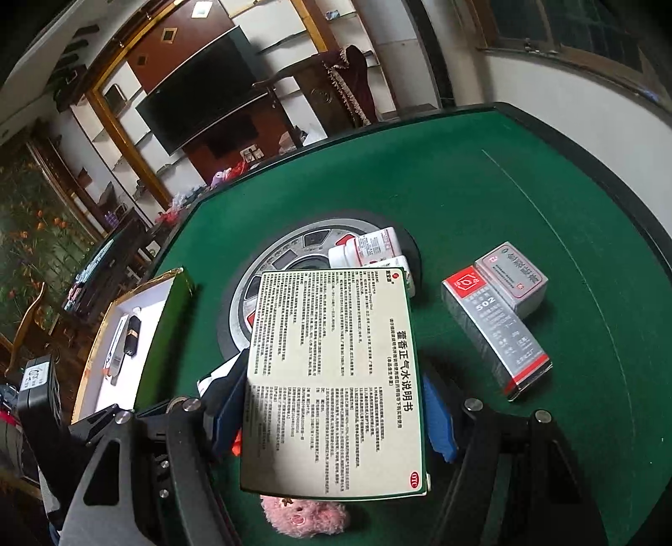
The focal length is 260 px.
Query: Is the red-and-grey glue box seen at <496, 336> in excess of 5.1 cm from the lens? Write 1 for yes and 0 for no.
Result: 1
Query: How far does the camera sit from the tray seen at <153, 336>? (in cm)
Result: Maybe 23.5 cm.
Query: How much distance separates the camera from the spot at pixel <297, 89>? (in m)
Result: I'd estimate 1.573 m.
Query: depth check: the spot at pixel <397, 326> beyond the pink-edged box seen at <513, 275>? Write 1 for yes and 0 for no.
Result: 0
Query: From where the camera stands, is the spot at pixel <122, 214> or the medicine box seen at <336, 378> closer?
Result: The medicine box seen at <336, 378>.
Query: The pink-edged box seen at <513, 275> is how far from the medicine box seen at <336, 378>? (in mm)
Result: Around 126 mm.
